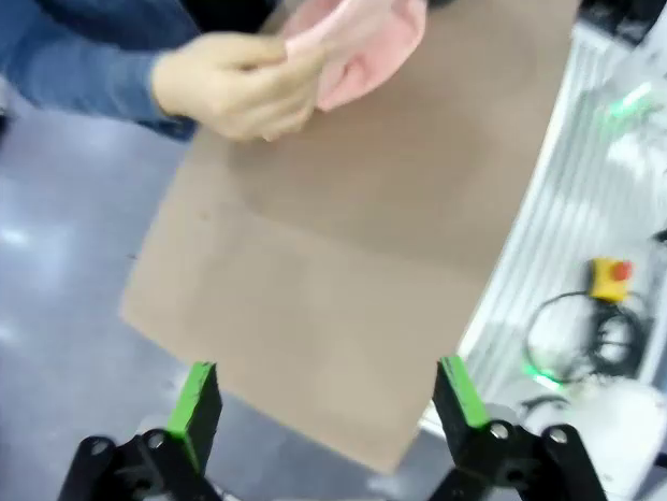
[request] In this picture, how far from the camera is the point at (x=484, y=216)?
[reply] Approximately 60.6cm.
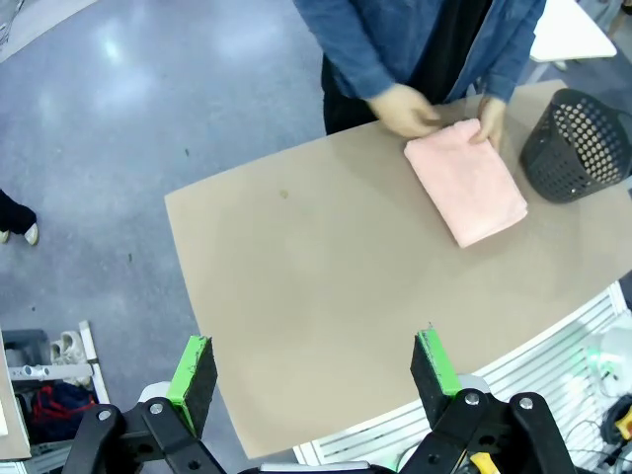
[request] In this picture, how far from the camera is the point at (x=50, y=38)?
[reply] Approximately 217.2cm.
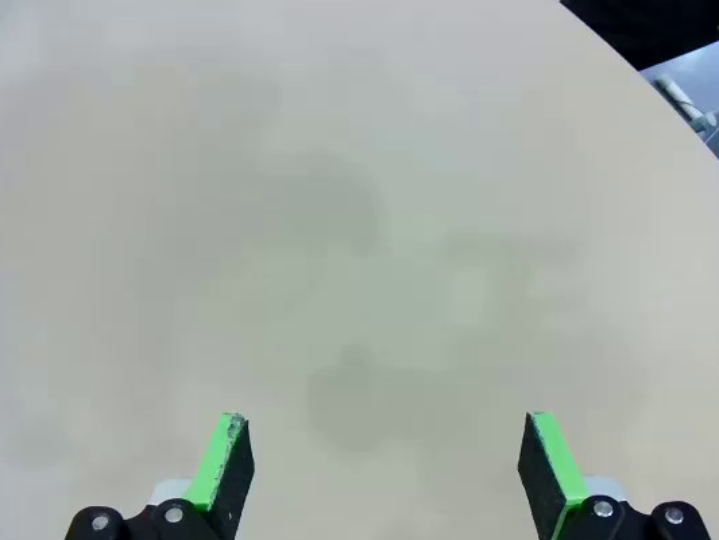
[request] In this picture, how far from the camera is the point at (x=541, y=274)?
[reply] Approximately 27.6cm.
